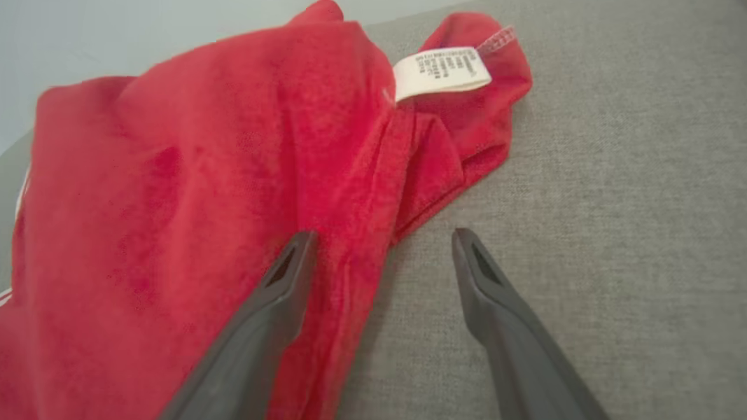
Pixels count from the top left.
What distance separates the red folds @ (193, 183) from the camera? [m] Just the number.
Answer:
0.105
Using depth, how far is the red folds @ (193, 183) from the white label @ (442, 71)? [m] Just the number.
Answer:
0.090
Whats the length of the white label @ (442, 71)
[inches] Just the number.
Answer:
1.3
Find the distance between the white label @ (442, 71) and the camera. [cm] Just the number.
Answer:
11.9
